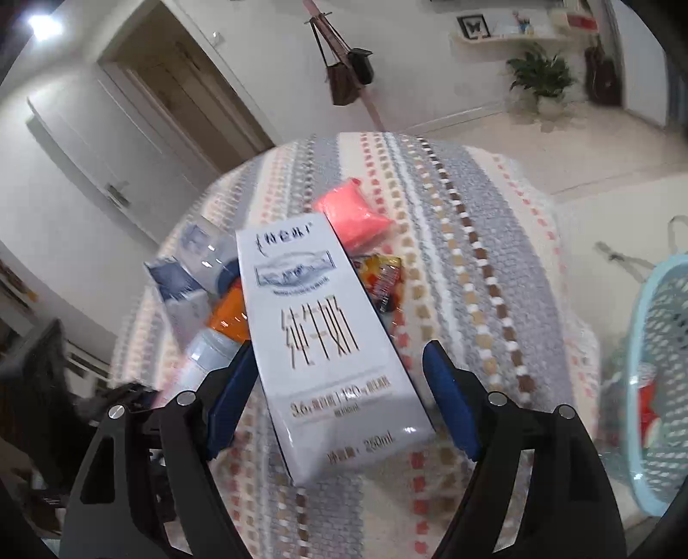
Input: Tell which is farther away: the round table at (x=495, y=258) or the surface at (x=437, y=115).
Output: The surface at (x=437, y=115)
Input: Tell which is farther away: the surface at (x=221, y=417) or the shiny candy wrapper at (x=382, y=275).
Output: The shiny candy wrapper at (x=382, y=275)
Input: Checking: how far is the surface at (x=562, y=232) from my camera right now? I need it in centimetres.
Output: 13.8 centimetres
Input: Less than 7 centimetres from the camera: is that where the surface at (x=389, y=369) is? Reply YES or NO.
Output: NO
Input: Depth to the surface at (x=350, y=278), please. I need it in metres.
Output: 0.122 metres
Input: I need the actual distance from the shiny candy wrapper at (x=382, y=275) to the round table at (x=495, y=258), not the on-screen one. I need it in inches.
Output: 2.6 inches
